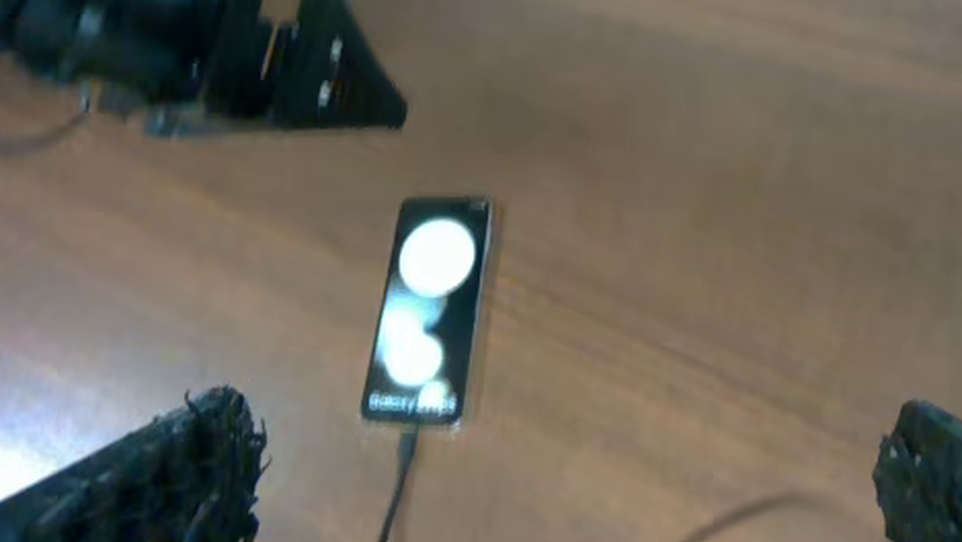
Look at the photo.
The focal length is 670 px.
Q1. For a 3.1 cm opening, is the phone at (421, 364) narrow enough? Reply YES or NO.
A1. NO

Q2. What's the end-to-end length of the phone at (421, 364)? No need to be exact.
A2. 17 cm

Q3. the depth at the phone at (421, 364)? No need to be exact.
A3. 45 cm

